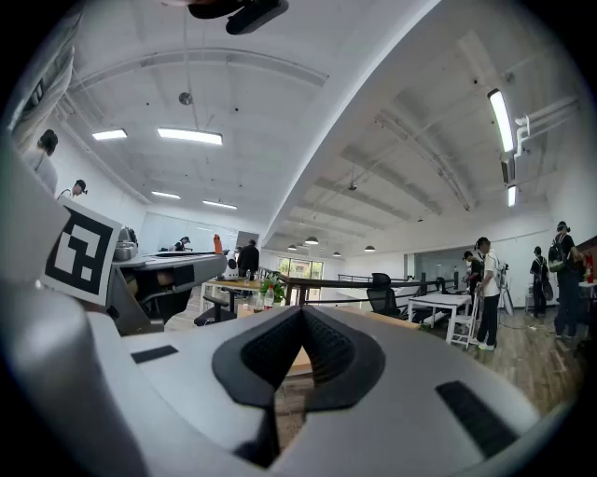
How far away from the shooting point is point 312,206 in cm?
549.4

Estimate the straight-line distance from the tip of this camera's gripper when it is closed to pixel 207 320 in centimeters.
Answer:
151.8

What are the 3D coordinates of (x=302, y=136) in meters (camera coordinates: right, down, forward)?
(0.005, -2.072, 2.533)

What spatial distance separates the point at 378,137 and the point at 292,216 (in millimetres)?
4767

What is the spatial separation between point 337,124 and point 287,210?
1.832 metres

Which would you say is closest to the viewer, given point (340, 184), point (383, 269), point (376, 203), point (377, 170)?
point (377, 170)

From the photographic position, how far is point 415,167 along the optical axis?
8.719 feet

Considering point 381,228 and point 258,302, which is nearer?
point 258,302

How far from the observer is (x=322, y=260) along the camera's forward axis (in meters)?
7.188

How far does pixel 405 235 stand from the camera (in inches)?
220.30

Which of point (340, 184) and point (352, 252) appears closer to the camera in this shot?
point (340, 184)

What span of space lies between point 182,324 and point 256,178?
13.814ft

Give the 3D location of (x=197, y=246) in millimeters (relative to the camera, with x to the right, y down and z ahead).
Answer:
(-4146, 347, 4833)

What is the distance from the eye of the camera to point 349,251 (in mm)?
8080

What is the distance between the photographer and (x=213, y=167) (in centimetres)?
364.7

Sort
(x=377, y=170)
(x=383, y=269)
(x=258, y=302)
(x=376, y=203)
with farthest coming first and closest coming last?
(x=383, y=269)
(x=376, y=203)
(x=377, y=170)
(x=258, y=302)

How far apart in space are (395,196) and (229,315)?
5.333 metres

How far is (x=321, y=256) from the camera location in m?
7.192

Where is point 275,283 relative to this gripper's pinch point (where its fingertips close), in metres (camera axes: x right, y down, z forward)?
(-0.184, 0.276, 0.867)

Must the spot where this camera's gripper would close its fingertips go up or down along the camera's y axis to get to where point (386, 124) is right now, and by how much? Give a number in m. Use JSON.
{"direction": "up", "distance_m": 1.873}

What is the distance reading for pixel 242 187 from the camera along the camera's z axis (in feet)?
15.654

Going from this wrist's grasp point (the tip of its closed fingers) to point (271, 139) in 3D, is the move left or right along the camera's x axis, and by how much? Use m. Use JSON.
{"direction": "left", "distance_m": 0.655}

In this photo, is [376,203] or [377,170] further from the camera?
[376,203]

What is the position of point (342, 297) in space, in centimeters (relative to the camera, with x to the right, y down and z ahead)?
(257.0, 383.1, 844.3)

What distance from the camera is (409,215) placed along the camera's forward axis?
5.335 meters

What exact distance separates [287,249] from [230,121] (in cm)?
549.0

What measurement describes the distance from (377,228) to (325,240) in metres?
2.759
